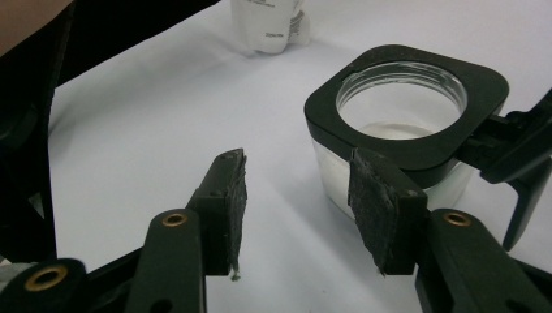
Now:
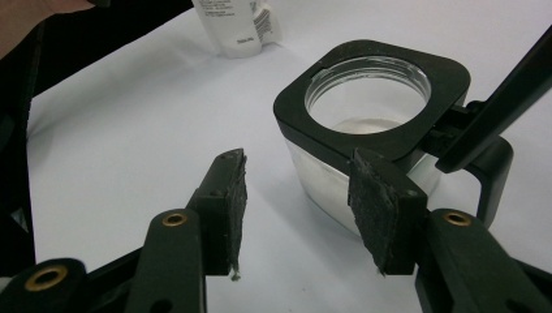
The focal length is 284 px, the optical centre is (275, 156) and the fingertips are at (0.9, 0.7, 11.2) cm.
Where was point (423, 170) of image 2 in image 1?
[455, 178]
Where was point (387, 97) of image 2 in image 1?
[417, 103]
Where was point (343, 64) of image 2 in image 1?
[374, 68]
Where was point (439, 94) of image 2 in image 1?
[476, 103]
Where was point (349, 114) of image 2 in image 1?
[375, 118]
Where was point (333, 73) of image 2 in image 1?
[364, 77]
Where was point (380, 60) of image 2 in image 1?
[412, 66]
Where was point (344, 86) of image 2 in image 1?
[373, 90]
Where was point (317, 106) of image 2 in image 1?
[346, 108]
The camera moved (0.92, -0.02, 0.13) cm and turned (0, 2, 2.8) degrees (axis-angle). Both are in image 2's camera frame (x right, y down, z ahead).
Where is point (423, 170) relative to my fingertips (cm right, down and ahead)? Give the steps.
Same point in image 1: (455, 178)
Lens distortion: small
Corrected for the turn = (455, 178) rotated by (0, -2, -2.8) degrees = (442, 169)
Shift in x = 442 - 423 = 19 px
Pixels from centre = 442 - 275 = 167 px
Depth = (focal length * move right - pixels from centre * move ahead) / shift = (284 * 0.92 - 167 * 0.13) / 19 = (261.28 - 21.71) / 19 = 239.57 / 19 = 12.6 cm
Right of the camera = (x - centre x) * depth / focal length = (423 - 275) * 12.6 / 284 = 6.6 cm
Down from the camera = (y - centre y) * depth / focal length = (170 - 156) * 12.6 / 284 = 0.6 cm
From the fingertips = (right, down, depth) - fingertips = (6.6, 0.6, 12.6) - (0.9, 0.7, 11.2) = (5.7, -0.1, 1.4) cm
Would the fingertips close on that exact spot? no
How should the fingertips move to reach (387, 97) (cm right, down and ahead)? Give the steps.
Same point in image 1: (417, 103)
Lens distortion: small
Corrected for the turn = (417, 103) rotated by (0, -2, -2.8) degrees = (402, 97)
Shift in x = 402 - 387 = 15 px
Pixels from centre = 402 - 275 = 127 px
Depth = (focal length * move right - pixels from centre * move ahead) / shift = (284 * 0.92 - 127 * 0.13) / 15 = (261.28 - 16.51) / 15 = 244.77 / 15 = 16.3 cm
Right of the camera = (x - centre x) * depth / focal length = (387 - 275) * 16.3 / 284 = 6.4 cm
Down from the camera = (y - centre y) * depth / focal length = (97 - 156) * 16.3 / 284 = -3.4 cm
From the fingertips = (right, down, depth) - fingertips = (6.4, -3.4, 16.3) - (0.9, 0.7, 11.2) = (5.5, -4.1, 5.1) cm
Would the fingertips close on that exact spot? no
